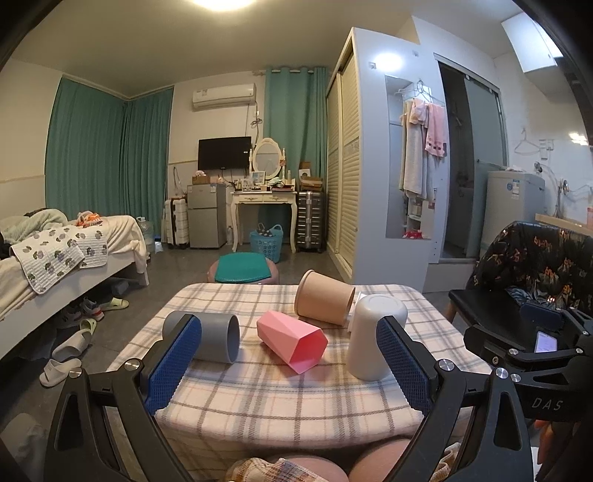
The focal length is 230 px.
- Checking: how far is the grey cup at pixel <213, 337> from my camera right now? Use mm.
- 270 millimetres
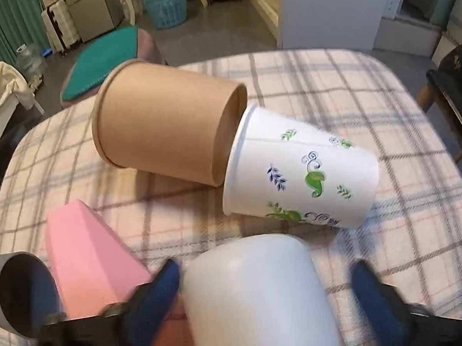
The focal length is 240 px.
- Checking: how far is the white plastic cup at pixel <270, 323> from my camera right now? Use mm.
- 82 millimetres
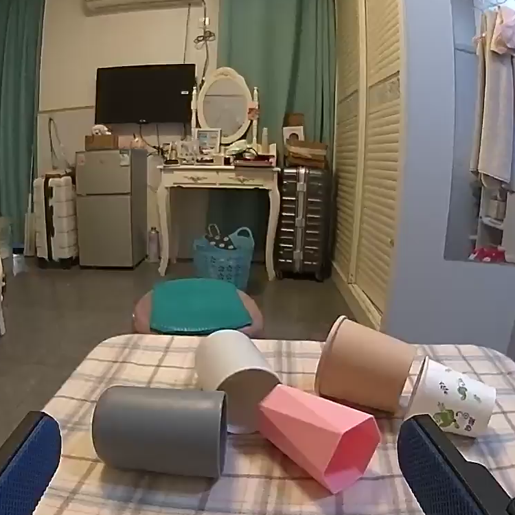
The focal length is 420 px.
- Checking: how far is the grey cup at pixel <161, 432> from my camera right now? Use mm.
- 306 millimetres
